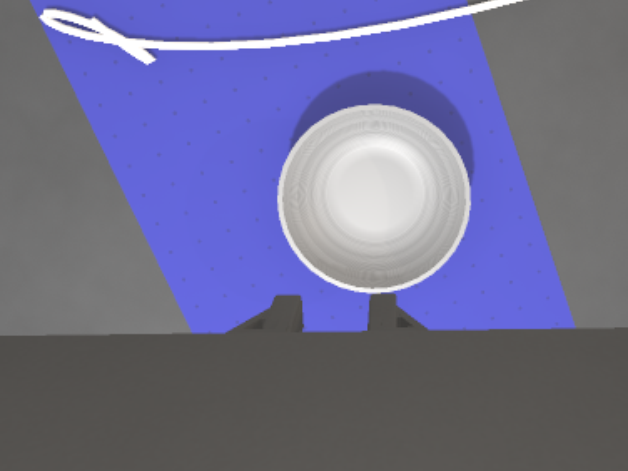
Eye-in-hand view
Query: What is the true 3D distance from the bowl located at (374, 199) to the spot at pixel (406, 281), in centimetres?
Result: around 5.5 cm
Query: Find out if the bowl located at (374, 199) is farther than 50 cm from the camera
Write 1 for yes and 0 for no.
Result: 0
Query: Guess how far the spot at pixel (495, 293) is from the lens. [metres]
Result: around 0.342 m
